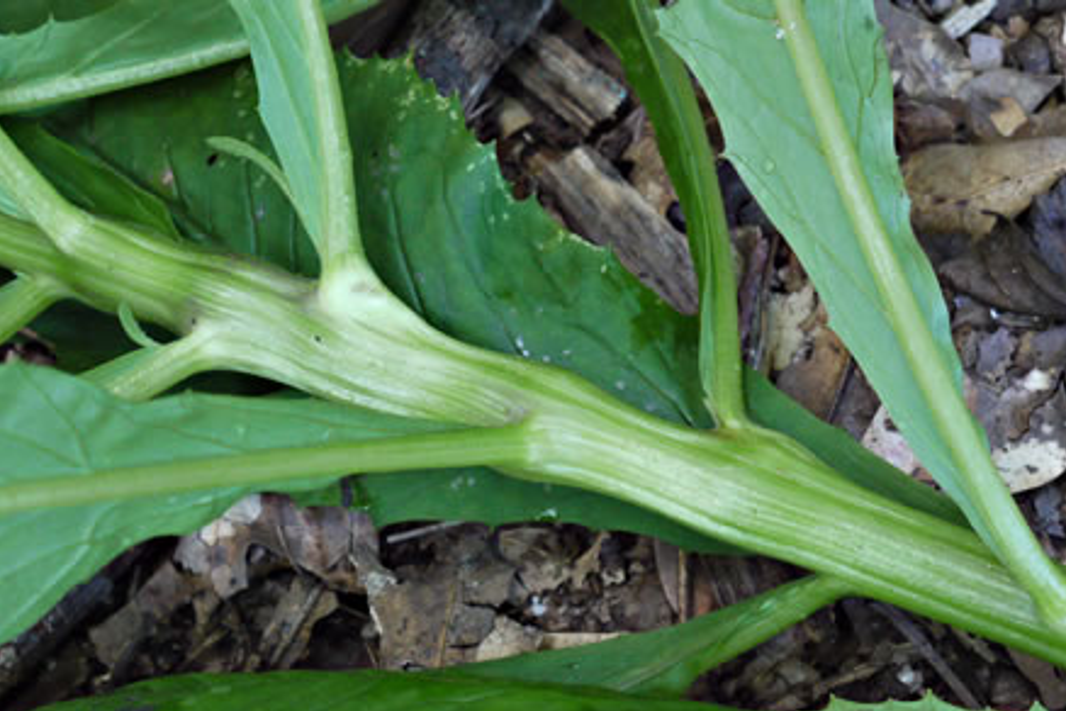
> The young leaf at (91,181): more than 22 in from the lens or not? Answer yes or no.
No.
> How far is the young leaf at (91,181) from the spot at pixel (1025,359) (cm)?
Approximately 17.2 cm.
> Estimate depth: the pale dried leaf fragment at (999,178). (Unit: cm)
I'd say 30.9 cm.
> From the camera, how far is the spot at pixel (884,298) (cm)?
25.0 cm, roughly.
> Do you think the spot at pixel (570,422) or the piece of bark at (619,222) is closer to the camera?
The closer one is the spot at pixel (570,422).
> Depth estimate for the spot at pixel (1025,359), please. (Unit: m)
Roughly 0.306 m from the viewpoint.
